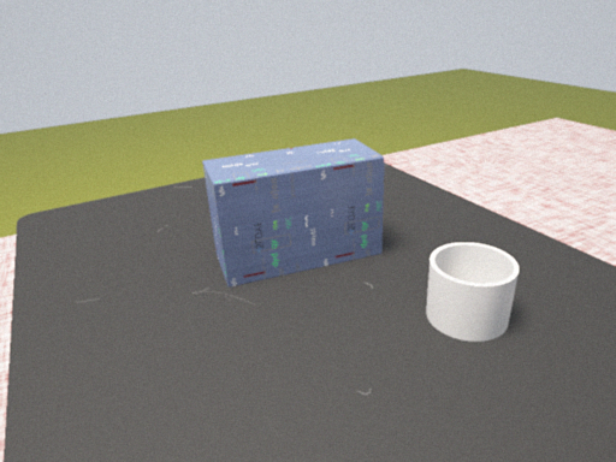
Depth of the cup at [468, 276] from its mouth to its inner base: 3.2 centimeters
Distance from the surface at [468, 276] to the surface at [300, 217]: 11.1 centimeters
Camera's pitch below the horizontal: 27 degrees
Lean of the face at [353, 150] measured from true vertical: 90 degrees
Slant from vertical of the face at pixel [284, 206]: 0 degrees
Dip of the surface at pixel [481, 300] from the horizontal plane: 90 degrees
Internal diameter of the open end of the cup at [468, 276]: 4.2 centimeters
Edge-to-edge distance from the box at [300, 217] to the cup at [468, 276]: 6.2 centimeters
